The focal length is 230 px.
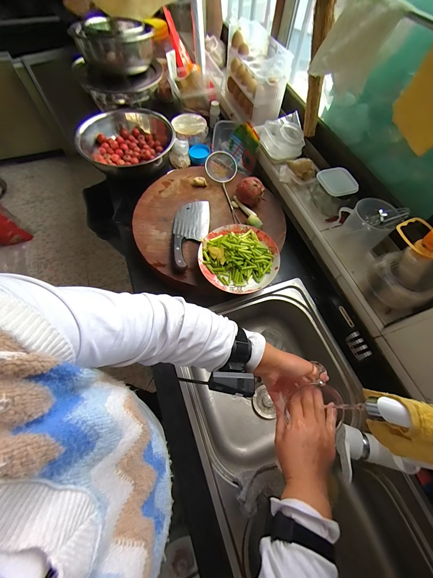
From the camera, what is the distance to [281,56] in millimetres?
669

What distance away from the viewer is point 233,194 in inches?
27.49

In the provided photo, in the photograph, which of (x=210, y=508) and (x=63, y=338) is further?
(x=210, y=508)

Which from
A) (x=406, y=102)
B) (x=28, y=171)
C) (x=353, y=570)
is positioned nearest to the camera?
(x=406, y=102)

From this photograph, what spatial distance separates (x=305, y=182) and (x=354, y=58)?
0.811 feet

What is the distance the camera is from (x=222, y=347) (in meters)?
0.356

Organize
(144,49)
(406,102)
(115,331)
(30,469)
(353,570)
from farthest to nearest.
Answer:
(144,49)
(353,570)
(406,102)
(115,331)
(30,469)

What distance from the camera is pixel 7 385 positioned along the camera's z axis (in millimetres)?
154

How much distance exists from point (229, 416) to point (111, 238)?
72.5 cm

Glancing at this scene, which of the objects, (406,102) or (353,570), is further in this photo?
(353,570)

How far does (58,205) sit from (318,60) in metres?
1.727

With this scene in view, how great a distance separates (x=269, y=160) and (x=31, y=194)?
172.1cm

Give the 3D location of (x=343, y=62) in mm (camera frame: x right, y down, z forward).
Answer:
(263, -471, 484)

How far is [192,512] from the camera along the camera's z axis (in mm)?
434

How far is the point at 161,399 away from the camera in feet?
1.681

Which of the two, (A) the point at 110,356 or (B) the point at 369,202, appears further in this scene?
(B) the point at 369,202

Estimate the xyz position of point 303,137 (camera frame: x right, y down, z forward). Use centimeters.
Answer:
(25.3, -43.6, 67.3)

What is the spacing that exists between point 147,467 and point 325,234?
59.5 centimetres

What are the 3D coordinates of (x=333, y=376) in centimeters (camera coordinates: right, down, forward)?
(33.4, 24.9, 66.8)

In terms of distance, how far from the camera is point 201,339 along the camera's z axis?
342 millimetres

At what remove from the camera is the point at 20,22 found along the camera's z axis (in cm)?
106.6

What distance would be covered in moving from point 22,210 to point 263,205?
5.881 feet

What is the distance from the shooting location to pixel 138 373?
1.205 m
